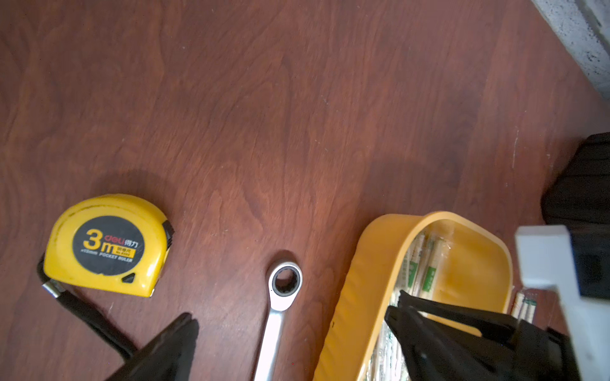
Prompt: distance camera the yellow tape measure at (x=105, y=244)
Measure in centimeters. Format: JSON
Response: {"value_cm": 12.5}

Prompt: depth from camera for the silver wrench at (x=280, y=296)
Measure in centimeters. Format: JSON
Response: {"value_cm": 18.3}

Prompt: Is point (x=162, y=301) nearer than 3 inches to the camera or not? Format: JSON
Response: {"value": false}

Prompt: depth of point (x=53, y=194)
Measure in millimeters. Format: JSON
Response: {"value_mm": 135}

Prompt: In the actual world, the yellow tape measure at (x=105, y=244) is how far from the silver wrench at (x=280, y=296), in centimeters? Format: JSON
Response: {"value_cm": 12.6}

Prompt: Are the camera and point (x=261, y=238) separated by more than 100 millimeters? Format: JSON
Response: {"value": true}

